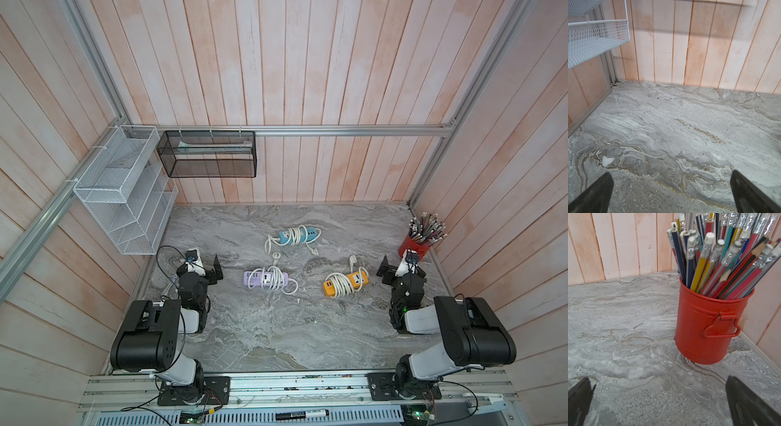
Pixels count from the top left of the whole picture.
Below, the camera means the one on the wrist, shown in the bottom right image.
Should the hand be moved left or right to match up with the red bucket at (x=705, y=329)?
Pretty sure it's right.
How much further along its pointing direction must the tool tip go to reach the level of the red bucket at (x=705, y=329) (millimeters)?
About 86 millimeters.
